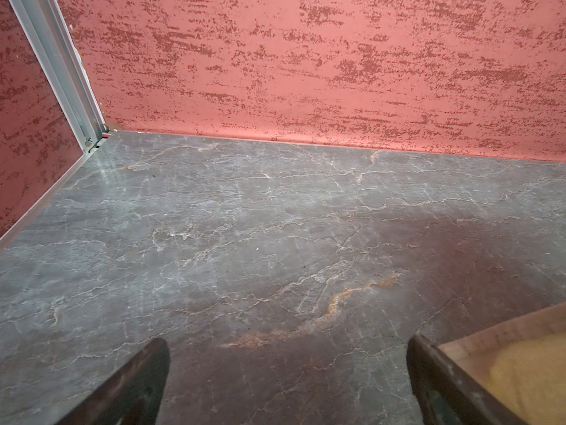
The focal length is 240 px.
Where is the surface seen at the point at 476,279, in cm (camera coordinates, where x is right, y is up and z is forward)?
(20.4, -6.6, 24.9)

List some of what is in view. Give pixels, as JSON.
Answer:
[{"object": "bag cloth", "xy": [561, 371]}]

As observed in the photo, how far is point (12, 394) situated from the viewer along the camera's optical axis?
6.17 inches

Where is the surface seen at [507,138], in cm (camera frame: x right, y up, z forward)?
(44.3, 13.6, 46.2)

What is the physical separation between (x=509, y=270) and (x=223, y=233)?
31.7 centimetres

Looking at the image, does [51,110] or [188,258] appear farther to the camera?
[51,110]

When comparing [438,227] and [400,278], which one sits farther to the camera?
[438,227]

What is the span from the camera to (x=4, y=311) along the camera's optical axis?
0.191 meters

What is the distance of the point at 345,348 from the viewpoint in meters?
0.192

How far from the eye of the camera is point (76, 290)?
0.205 meters

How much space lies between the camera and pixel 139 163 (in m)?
0.333

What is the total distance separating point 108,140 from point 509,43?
2.050 feet

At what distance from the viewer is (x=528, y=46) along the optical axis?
1.183 feet

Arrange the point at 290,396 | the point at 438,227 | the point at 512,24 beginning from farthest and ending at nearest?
the point at 512,24 → the point at 438,227 → the point at 290,396

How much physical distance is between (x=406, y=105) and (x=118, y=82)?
1.577ft

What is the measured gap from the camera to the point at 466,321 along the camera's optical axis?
0.216m

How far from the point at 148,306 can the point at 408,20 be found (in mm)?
459

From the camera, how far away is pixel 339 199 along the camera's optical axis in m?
0.317
